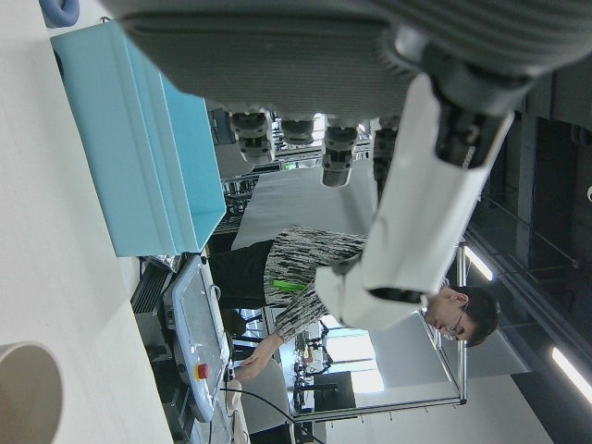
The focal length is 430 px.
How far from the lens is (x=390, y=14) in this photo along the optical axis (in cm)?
6.6

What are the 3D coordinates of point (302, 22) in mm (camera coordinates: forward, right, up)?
(75, 1, 34)

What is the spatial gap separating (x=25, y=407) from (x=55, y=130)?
33.2cm

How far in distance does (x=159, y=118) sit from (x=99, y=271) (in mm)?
216

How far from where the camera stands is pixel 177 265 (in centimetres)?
89.6

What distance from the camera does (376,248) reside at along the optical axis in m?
0.121

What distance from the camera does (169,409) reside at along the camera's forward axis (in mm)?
806

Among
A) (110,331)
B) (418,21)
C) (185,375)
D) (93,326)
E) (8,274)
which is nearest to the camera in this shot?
(418,21)

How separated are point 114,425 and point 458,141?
609 mm

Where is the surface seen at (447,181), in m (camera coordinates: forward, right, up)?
(0.089, 0.031, 0.008)

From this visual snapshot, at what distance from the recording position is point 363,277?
0.446 ft

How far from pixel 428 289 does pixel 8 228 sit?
16.86 inches

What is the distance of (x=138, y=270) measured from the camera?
86.6 cm

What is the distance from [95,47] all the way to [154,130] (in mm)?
120

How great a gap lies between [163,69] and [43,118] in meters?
0.489

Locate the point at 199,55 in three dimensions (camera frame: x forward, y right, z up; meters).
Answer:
(0.083, -0.019, 0.032)

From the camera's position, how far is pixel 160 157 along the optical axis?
0.571 meters

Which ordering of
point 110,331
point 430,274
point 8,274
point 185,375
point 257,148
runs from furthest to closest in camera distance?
point 185,375
point 110,331
point 8,274
point 257,148
point 430,274

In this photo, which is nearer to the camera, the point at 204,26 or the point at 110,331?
the point at 204,26

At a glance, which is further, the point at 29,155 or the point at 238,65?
the point at 29,155

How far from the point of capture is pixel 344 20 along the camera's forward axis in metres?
0.074

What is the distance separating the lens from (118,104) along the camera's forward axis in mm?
550

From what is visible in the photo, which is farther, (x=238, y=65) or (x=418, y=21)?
(x=238, y=65)
